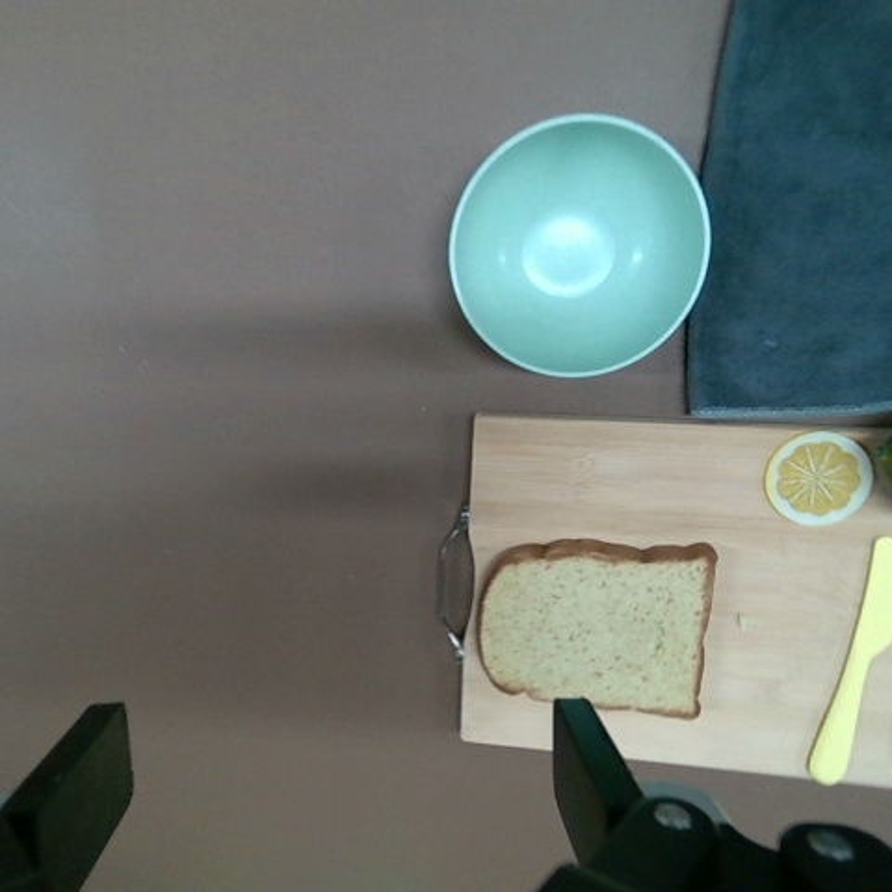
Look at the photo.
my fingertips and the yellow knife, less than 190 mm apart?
no

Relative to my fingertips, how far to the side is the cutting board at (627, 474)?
About 160 mm to the right.

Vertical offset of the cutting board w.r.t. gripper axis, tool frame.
11 mm up in the wrist view.

